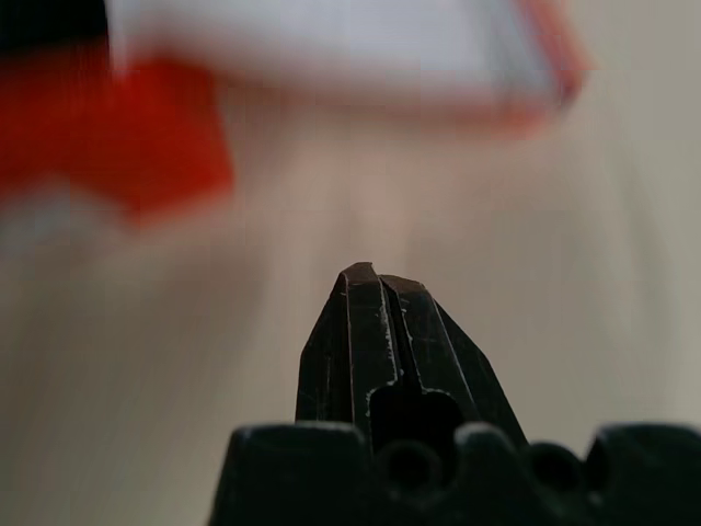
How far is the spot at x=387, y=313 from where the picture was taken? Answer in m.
roughly 0.073 m
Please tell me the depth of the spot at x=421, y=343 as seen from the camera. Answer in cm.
roughly 6.8 cm
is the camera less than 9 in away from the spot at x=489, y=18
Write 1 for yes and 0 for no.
1
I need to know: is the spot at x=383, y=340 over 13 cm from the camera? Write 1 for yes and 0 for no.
0
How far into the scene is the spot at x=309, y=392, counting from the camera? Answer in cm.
roughly 6.4 cm
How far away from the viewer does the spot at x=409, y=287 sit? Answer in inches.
roughly 3.2 in
